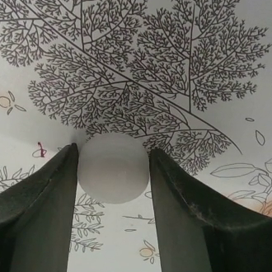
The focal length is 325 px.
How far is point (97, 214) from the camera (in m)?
0.170
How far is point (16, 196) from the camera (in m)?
0.086
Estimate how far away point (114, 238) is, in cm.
17.8
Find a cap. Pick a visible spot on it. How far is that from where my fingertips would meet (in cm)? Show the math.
Where the fingertips would meet: at (113, 153), depth ≈ 14.9 cm
Cap: at (114, 175), depth ≈ 14.0 cm
Ahead = object depth - fingertip depth = 14.0 - 14.9 = -0.9 cm
Right of the fingertips ≈ 0.1 cm
Down from the fingertips ≈ 0.8 cm
Total distance = √(ahead² + right² + down²) = √((-0.9)² + 0.1² + 0.8²) = 1.2 cm
